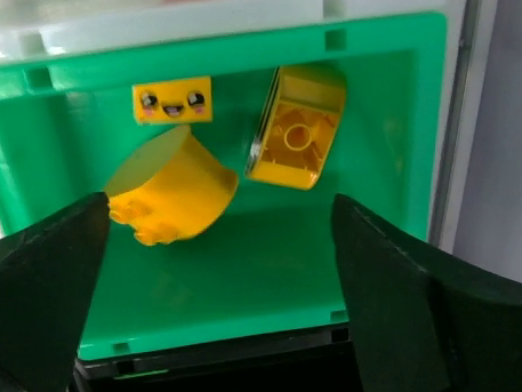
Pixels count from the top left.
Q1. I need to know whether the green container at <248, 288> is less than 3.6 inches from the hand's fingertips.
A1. yes

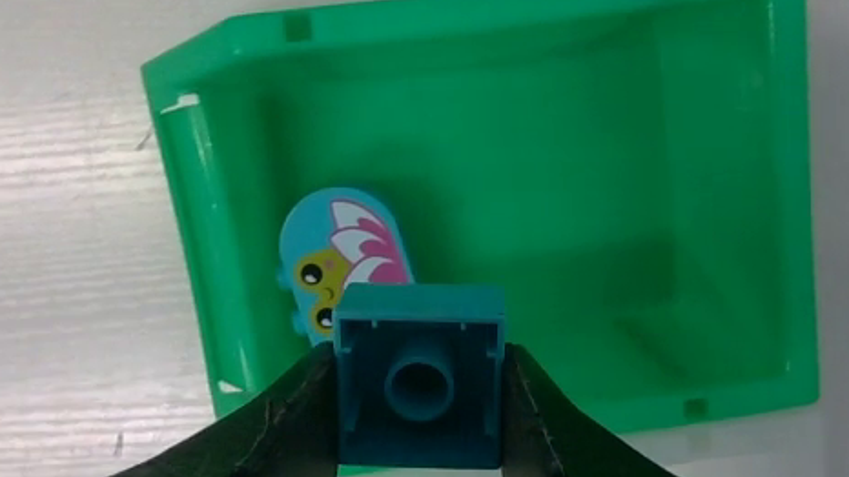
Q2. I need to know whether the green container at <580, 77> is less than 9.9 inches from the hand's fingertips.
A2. yes

